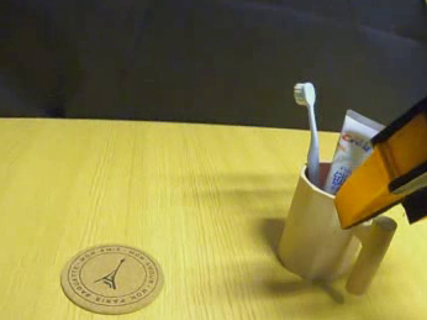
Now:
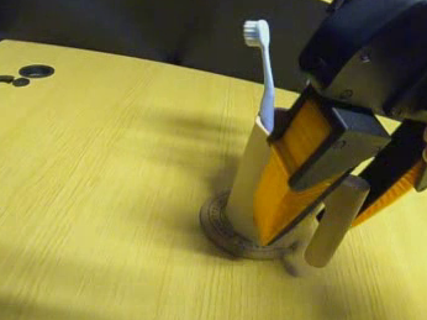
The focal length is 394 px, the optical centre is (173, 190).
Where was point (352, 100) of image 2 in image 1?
moved
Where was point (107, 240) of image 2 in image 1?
out of view
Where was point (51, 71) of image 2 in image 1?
out of view
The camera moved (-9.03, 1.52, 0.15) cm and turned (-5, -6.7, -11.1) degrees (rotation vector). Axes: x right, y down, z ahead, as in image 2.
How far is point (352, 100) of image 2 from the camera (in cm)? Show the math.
In image 1: it moved, so can't triangulate
Depth: about 16.6 cm
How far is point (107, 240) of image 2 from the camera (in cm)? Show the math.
In image 1: out of view, so can't triangulate
Depth: about 30.6 cm
